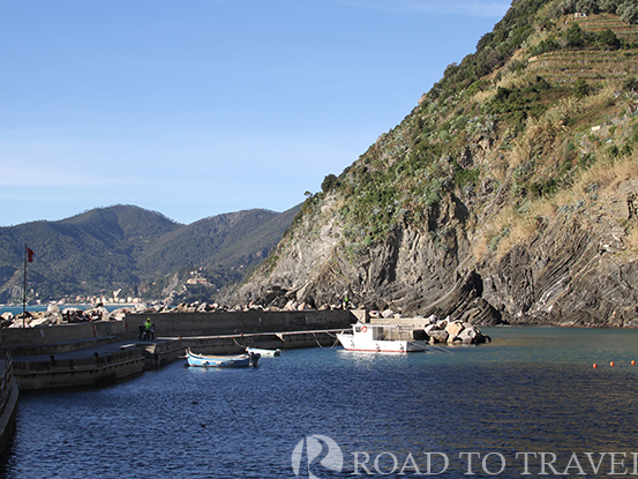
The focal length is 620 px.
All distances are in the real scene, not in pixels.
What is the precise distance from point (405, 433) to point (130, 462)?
9042 mm

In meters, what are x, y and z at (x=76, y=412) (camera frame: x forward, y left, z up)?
(23.97, 9.41, -6.72)

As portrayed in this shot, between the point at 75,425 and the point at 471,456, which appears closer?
the point at 471,456

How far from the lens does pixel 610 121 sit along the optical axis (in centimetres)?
7629

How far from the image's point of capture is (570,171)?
76149mm

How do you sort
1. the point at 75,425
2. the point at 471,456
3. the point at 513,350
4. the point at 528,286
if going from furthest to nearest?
the point at 528,286
the point at 513,350
the point at 75,425
the point at 471,456

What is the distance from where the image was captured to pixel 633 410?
23.8m

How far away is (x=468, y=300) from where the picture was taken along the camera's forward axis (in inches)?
2995

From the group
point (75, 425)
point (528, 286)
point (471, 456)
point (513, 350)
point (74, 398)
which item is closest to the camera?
point (471, 456)

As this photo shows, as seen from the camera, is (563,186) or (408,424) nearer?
(408,424)

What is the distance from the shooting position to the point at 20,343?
3136 cm

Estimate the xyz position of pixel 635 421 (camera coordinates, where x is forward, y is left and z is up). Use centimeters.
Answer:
(2186, -1119, -645)

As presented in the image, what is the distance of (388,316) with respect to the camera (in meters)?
68.9

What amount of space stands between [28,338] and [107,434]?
13.3 m

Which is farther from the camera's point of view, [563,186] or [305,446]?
[563,186]

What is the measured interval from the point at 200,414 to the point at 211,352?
20525mm

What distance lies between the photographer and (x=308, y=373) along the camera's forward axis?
3726cm

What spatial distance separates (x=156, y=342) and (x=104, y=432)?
20305 mm

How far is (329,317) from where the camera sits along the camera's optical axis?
64.9 metres

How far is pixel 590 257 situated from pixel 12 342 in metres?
58.1

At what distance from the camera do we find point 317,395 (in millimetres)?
29156

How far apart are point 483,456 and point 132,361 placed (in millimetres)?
21785

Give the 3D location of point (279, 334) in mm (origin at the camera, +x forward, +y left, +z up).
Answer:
(53130, 3379, -8151)
